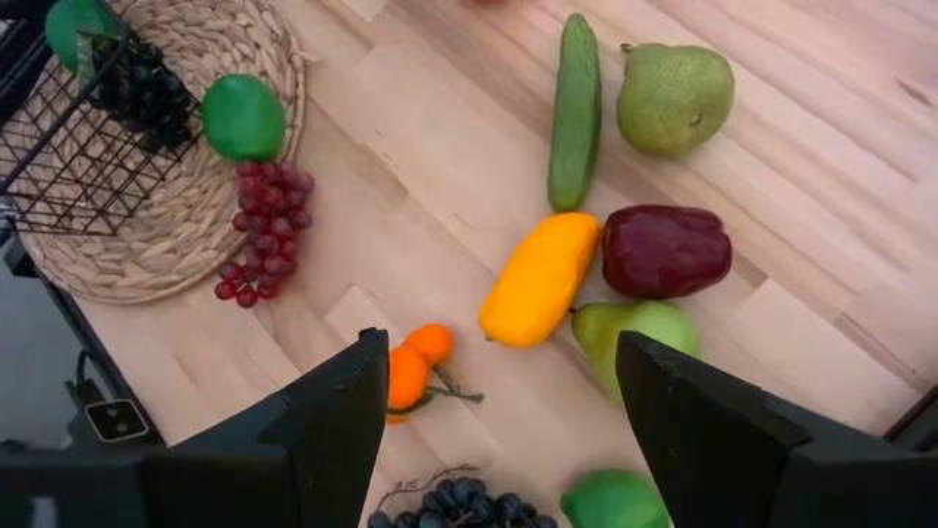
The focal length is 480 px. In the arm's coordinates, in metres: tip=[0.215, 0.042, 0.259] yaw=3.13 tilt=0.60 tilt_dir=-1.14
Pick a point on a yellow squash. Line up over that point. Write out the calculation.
Yellow squash: at (525, 307)
Where the gripper would land: (577, 350)
Gap right in the image ~ -0.032 m
Gap up in the image ~ 0.031 m
Image right, in the arm's axes = (cos(yaw), sin(yaw)) = (cos(3.13), sin(3.13)) = (-1.000, 0.012)
Image up, in the arm's axes = (-sin(yaw), cos(yaw)) = (-0.012, -1.000)
Move = gap right * image right + gap up * image up = -0.032 * (-1.000, 0.012) + 0.031 * (-0.012, -1.000) = (0.032, -0.031) m
New position = tip + move = (0.215, 0.042) + (0.032, -0.031) = (0.247, 0.011) m
Distance to move = sqrt(0.032**2 + (-0.031)**2) = 0.045 m
Lined up to begin with (within 0.02 m)? 0.045 >= 0.02, so no
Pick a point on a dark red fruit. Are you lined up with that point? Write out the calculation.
Dark red fruit: at (226, 288)
Where the gripper would land: (577, 350)
Gap right in the image ~ -0.298 m
Gap up in the image ~ 0.053 m
Image right, in the arm's axes = (cos(yaw), sin(yaw)) = (cos(3.13), sin(3.13)) = (-1.000, 0.012)
Image up, in the arm's axes = (-sin(yaw), cos(yaw)) = (-0.012, -1.000)
Move = gap right * image right + gap up * image up = -0.298 * (-1.000, 0.012) + 0.053 * (-0.012, -1.000) = (0.297, -0.057) m
New position = tip + move = (0.215, 0.042) + (0.297, -0.057) = (0.512, -0.015) m
Distance to move = sqrt(0.297**2 + (-0.057)**2) = 0.302 m
Lined up (within 0.02 m)? 0.302 >= 0.02, so no
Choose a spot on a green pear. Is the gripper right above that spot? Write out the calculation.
Green pear: at (679, 85)
Where the gripper would land: (577, 350)
Gap right in the image ~ 0.077 m
Gap up in the image ~ 0.175 m
Image right, in the arm's axes = (cos(yaw), sin(yaw)) = (cos(3.13), sin(3.13)) = (-1.000, 0.012)
Image up, in the arm's axes = (-sin(yaw), cos(yaw)) = (-0.012, -1.000)
Move = gap right * image right + gap up * image up = 0.077 * (-1.000, 0.012) + 0.175 * (-0.012, -1.000) = (-0.079, -0.174) m
New position = tip + move = (0.215, 0.042) + (-0.079, -0.174) = (0.136, -0.132) m
Distance to move = sqrt((-0.079)**2 + (-0.174)**2) = 0.191 m
Lined up (within 0.02 m)? 0.191 >= 0.02, so no
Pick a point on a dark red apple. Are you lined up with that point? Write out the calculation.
Dark red apple: at (666, 242)
Where the gripper would land: (577, 350)
Gap right in the image ~ 0.062 m
Gap up in the image ~ 0.071 m
Image right, in the arm's axes = (cos(yaw), sin(yaw)) = (cos(3.13), sin(3.13)) = (-1.000, 0.012)
Image up, in the arm's axes = (-sin(yaw), cos(yaw)) = (-0.012, -1.000)
Move = gap right * image right + gap up * image up = 0.062 * (-1.000, 0.012) + 0.071 * (-0.012, -1.000) = (-0.063, -0.070) m
New position = tip + move = (0.215, 0.042) + (-0.063, -0.070) = (0.152, -0.028) m
Distance to move = sqrt((-0.063)**2 + (-0.070)**2) = 0.094 m
Lined up (within 0.02 m)? 0.094 >= 0.02, so no
